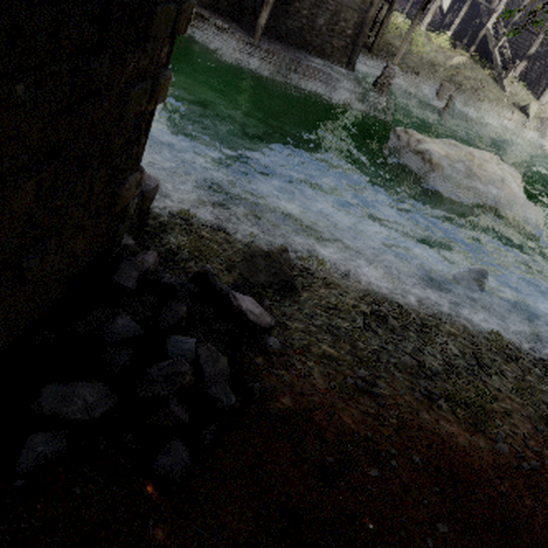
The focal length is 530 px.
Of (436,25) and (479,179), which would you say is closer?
(479,179)

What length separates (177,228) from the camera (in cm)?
1070

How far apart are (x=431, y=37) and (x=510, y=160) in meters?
13.2

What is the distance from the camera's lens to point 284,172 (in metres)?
17.0

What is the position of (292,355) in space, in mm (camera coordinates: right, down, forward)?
(285, 1203, 7858)

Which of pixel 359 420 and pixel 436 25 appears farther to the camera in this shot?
pixel 436 25

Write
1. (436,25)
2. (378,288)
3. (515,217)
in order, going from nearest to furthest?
(378,288) < (515,217) < (436,25)

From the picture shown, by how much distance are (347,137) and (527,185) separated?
10068 millimetres

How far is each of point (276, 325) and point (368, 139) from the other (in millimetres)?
16447

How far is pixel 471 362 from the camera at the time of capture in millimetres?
9857

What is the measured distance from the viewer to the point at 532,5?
112 ft

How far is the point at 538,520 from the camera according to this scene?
6.34 meters

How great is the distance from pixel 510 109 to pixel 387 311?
2751 centimetres

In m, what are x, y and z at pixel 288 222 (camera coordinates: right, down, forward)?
(0.37, -1.35, 13.56)

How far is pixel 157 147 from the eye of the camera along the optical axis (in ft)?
48.7

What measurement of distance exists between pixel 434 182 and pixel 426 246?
472cm

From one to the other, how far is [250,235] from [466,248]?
29.2ft

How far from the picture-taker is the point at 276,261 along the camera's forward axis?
10043mm

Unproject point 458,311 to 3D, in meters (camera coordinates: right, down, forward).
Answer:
(4.32, 0.86, 12.25)

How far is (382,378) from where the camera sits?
813cm

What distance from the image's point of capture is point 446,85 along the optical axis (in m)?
30.9

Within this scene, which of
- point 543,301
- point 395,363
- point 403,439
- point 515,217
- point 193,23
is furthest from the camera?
point 193,23

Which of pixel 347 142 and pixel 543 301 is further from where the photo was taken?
pixel 347 142
